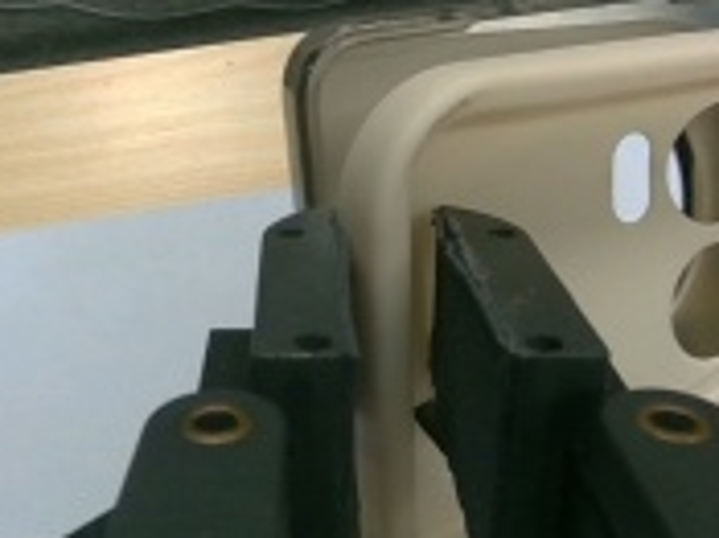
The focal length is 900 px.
### Compared with point (x=503, y=383), is point (x=2, y=14) closer to the camera?
a) No
b) Yes
a)

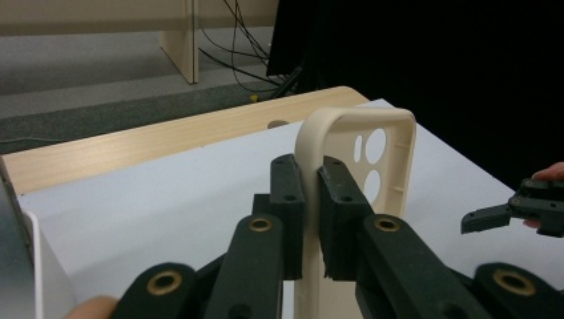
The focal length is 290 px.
### Compared with the white box at (x=47, y=279), is point (x=55, y=137) closer to the camera?
a) No
b) Yes
a)

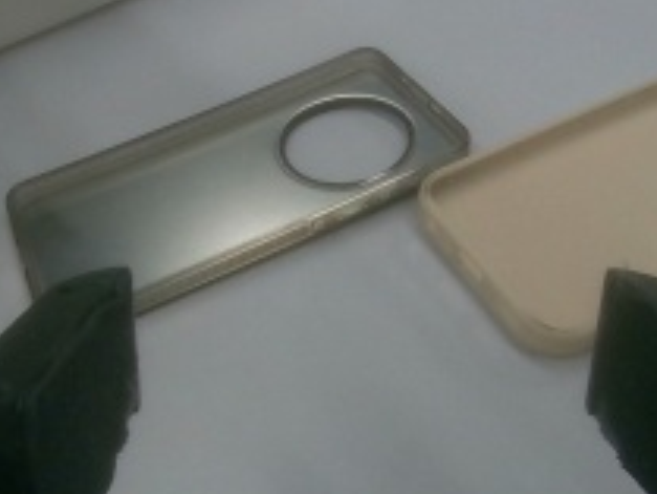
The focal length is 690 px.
### Compared with point (x=114, y=376), is point (x=510, y=256) closer to the camera?
a) Yes
b) No
b)

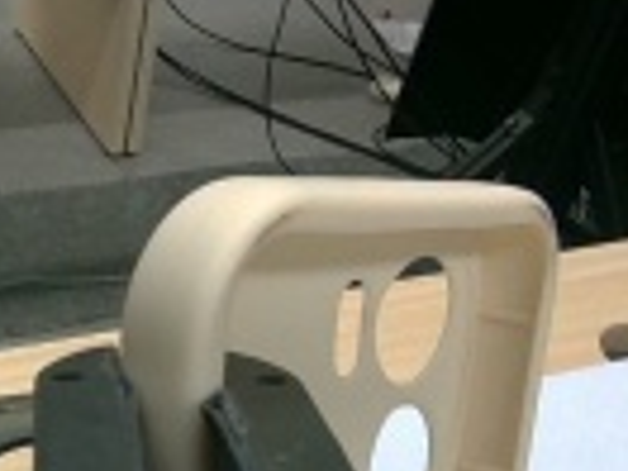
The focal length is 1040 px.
### Compared with point (x=35, y=149), is point (x=278, y=16) closer to the camera?
a) No
b) Yes
a)

